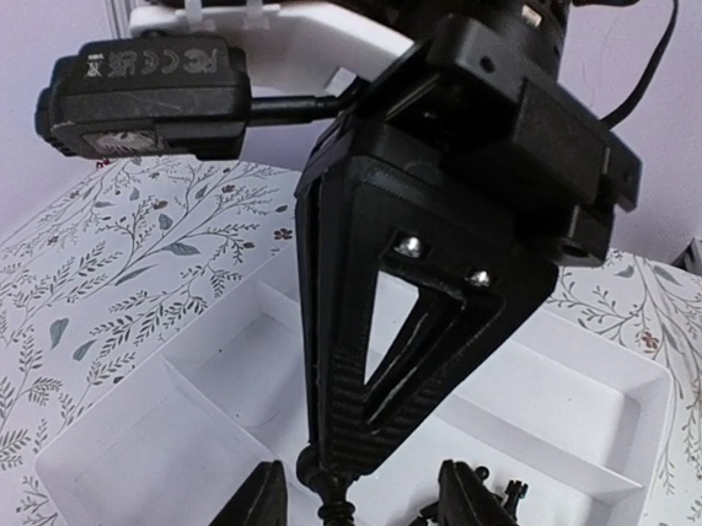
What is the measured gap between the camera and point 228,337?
266mm

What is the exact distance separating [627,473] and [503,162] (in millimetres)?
212

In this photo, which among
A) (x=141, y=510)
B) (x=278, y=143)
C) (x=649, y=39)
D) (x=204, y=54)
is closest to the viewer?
(x=204, y=54)

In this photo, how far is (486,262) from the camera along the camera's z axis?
0.323 ft

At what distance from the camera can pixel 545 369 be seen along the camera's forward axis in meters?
0.246

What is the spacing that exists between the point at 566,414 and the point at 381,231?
0.203 meters

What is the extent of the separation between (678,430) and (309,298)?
0.852 feet

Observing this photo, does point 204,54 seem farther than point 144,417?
No

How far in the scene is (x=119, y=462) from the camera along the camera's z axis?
0.657 ft

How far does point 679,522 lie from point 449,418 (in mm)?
160

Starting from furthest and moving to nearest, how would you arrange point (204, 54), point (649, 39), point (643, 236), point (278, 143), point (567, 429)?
point (278, 143)
point (643, 236)
point (649, 39)
point (567, 429)
point (204, 54)

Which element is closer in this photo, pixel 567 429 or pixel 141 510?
pixel 141 510

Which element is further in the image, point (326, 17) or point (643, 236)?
point (643, 236)

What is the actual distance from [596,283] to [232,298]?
0.922 ft

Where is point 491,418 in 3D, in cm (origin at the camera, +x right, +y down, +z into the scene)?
(7.2, 8.0, 19.8)

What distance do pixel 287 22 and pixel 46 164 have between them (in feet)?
1.684

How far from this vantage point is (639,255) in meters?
0.389

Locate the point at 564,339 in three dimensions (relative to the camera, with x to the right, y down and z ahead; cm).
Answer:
(13.5, 4.8, 23.8)

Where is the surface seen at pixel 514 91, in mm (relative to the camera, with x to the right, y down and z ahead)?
(31, -33, 72)

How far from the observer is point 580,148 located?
77mm

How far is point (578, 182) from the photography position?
0.254 ft

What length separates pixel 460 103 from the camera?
3.09 inches

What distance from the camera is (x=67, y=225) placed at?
385mm
